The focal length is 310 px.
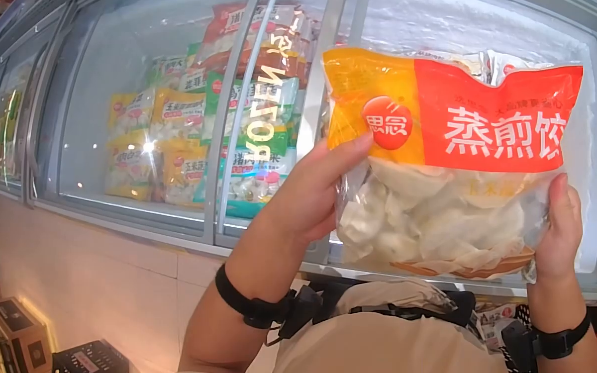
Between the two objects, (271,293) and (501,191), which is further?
(271,293)

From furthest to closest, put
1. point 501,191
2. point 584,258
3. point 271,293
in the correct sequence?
1. point 584,258
2. point 271,293
3. point 501,191

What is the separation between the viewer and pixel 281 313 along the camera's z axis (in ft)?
1.051

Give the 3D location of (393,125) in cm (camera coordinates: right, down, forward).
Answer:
(7.0, -4.7, 22.3)

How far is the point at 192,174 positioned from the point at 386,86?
2.663ft

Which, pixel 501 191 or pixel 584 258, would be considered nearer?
pixel 501 191

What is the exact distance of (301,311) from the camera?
0.329 metres

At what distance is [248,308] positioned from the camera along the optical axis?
0.303m

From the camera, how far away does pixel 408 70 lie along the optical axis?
224mm

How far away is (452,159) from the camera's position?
0.665ft

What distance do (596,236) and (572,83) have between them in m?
0.519

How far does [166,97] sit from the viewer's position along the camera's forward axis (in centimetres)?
84.4

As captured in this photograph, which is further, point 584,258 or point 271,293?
point 584,258

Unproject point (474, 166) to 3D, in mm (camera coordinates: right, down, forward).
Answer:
(125, -17, 194)

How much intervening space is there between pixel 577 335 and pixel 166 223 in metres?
0.685

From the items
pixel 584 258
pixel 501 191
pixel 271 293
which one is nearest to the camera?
pixel 501 191

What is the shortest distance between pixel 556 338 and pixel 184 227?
0.610 m

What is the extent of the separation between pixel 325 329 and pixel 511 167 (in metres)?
0.247

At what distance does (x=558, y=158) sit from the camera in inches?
7.08

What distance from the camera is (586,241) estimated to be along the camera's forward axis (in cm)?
45.6

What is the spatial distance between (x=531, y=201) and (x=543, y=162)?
0.051 m

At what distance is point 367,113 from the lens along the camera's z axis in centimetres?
23.6

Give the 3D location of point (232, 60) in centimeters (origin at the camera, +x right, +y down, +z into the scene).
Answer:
(-13.0, -22.9, 52.2)
